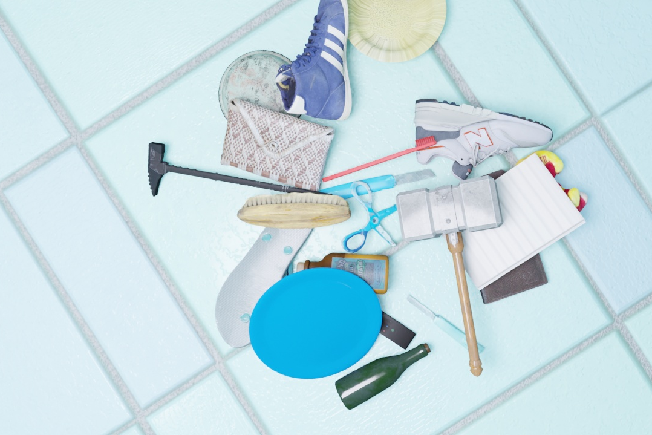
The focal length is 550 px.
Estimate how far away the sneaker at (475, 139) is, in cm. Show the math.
Edges: (414, 113), (550, 141)
True size across the view ≈ 23.9 cm
Size in pixels = sqrt((550 - 414)^2 + (141 - 113)^2) = 139 px
Distance = focal length * true size / size in pixels = 550 * 23.9 / 139 = 94.6 cm
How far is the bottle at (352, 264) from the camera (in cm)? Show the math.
Edges: (296, 270), (388, 274)
True size across the view ≈ 16.0 cm
Size in pixels = sqrt((388 - 296)^2 + (274 - 270)^2) = 92 px
Distance = focal length * true size / size in pixels = 550 * 16.0 / 92 = 95.7 cm
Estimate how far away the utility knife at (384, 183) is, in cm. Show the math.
Edges: (328, 193), (433, 171)
True size across the view ≈ 18.9 cm
Size in pixels = sqrt((433 - 328)^2 + (193 - 171)^2) = 107 px
Distance = focal length * true size / size in pixels = 550 * 18.9 / 107 = 97.1 cm
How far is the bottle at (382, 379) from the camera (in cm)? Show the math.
Edges: (339, 397), (429, 346)
True size across the view ≈ 17.8 cm
Size in pixels = sqrt((429 - 339)^2 + (397 - 346)^2) = 103 px
Distance = focal length * true size / size in pixels = 550 * 17.8 / 103 = 95.0 cm
